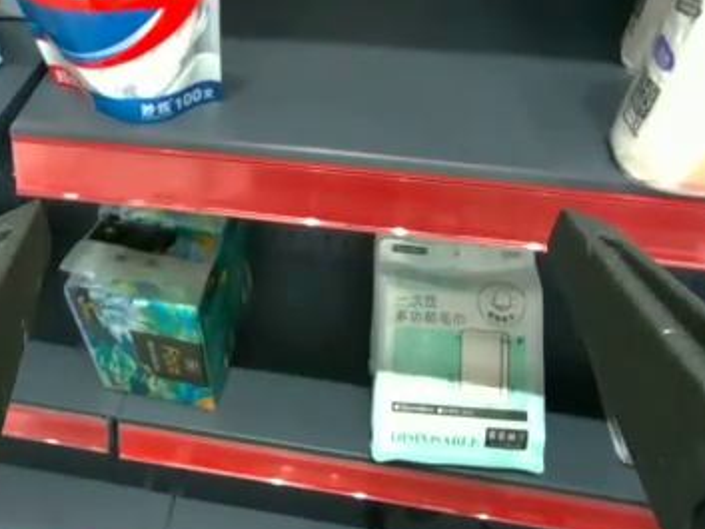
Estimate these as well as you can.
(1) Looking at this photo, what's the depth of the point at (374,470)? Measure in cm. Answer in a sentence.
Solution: The distance between the lens and the point at (374,470) is 67.8 cm.
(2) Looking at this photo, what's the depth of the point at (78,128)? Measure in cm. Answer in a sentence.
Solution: The distance between the lens and the point at (78,128) is 40.7 cm.
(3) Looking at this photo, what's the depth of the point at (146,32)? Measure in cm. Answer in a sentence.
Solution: The distance between the lens and the point at (146,32) is 37.9 cm.
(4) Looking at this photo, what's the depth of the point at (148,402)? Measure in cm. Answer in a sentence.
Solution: The distance between the lens and the point at (148,402) is 69.0 cm.
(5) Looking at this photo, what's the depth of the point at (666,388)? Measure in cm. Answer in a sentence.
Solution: The distance between the lens and the point at (666,388) is 10.3 cm.
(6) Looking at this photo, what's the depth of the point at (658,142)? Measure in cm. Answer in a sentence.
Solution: The distance between the lens and the point at (658,142) is 38.5 cm.
